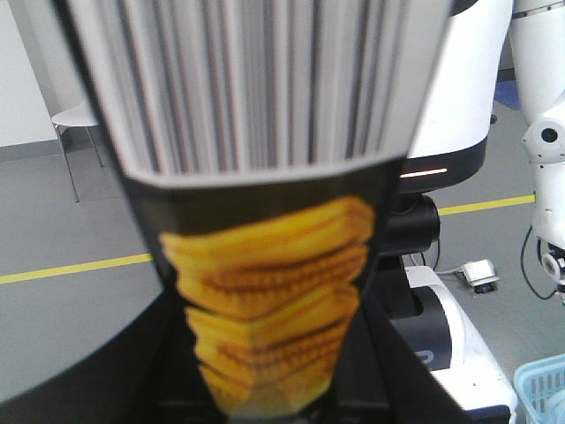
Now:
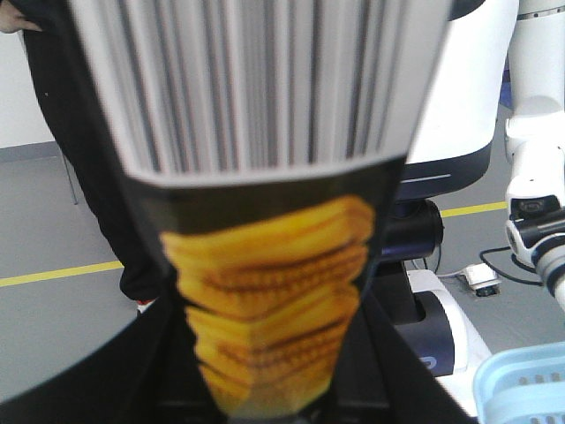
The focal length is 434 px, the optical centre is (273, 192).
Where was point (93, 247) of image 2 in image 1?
[94, 245]
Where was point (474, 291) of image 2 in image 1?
[472, 287]
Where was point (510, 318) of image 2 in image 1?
[508, 315]
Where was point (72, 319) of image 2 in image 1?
[74, 315]
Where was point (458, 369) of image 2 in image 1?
[455, 363]
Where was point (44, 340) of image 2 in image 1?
[46, 336]
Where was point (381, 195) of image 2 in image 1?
on the gripper
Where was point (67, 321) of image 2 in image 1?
[69, 317]
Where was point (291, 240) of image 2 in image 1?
moved
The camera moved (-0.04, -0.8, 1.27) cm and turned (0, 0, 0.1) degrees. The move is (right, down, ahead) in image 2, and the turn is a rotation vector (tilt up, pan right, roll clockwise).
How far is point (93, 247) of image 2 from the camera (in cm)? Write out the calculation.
In image 1: (94, 245)
Lens distortion: small
Without the rotation = (94, 245) rotated by (0, 0, -0.1) degrees = (94, 245)
Disparity in y = 245 - 247 = -2 px, too small to triangulate
Depth: about 207.9 cm
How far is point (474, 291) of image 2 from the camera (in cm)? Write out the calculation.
In image 1: (472, 287)
Lens distortion: small
Without the rotation = (472, 287) rotated by (0, 0, -0.1) degrees = (472, 287)
Disparity in y = 287 - 291 = -4 px, too small to triangulate
Depth: about 159.1 cm
